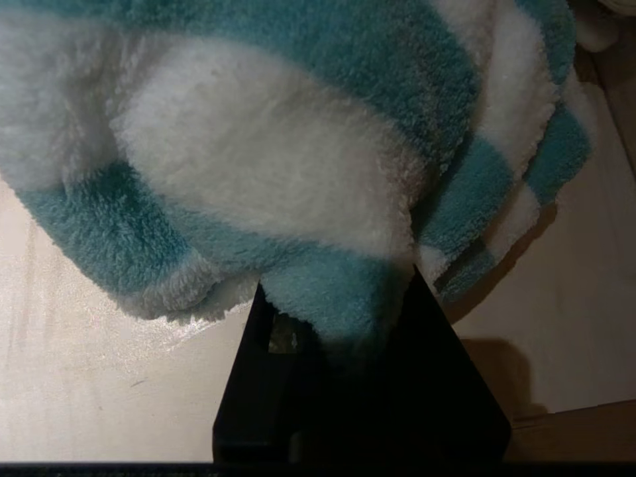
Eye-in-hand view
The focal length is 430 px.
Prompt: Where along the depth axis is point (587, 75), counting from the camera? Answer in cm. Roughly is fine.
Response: 27

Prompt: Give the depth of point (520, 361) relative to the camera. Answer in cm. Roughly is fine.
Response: 24

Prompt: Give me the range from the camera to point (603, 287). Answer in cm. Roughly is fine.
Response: 26

